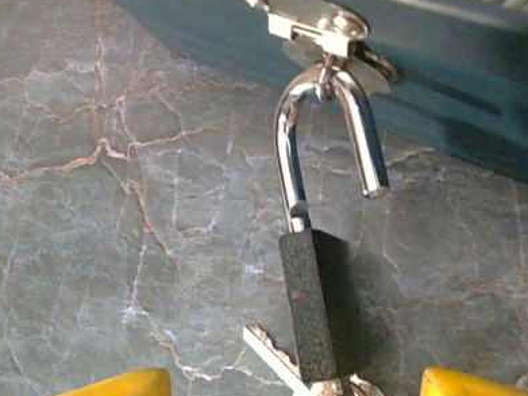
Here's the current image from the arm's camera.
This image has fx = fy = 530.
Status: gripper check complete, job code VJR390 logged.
How far ahead along the tool axis is the spot near (505, 106) from the TCP, in cm? Tell me briefly.
Answer: Close to 1.2 centimeters.
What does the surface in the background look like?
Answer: Grey, veined, marble-like surface
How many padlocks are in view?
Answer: There is one padlock in view.
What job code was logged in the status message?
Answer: The job code logged was VJR390.
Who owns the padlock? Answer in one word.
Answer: Unknown
what sideways move puts the gripper in line with the spot near (505, 106), in cm? Tell me briefly.
Answer: It's 3.3 centimeters right.
